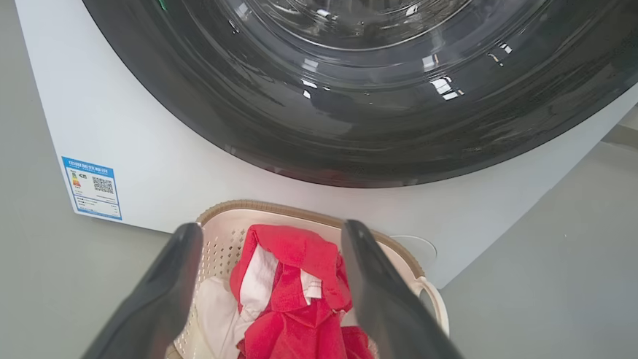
1. What's the camera depth reading for the spot at pixel (585,116)? Reply in plain English.
It's roughly 12.9 inches from the lens.
2. how much deeper in the frame is the spot at pixel (608,152) than the spot at pixel (553,37)
Reply in plain English.
By about 38.7 inches.
3. What's the z-distance of the spot at pixel (255,206) from the camera? Reply in plain English.
It's 17.4 inches away.
